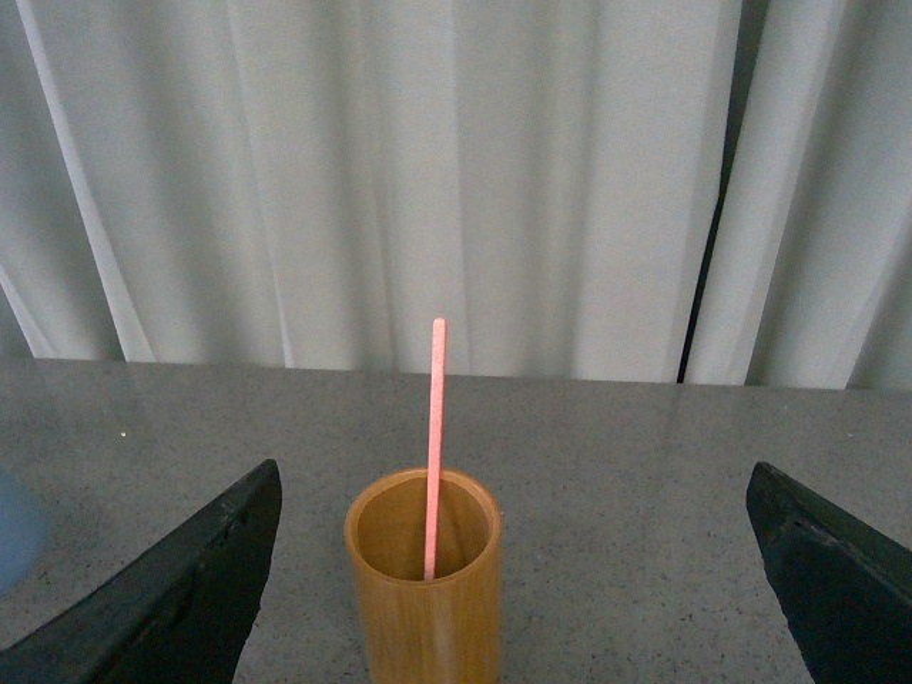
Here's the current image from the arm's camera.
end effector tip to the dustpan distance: no dustpan in view
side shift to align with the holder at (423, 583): 1 inch to the left
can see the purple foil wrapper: false
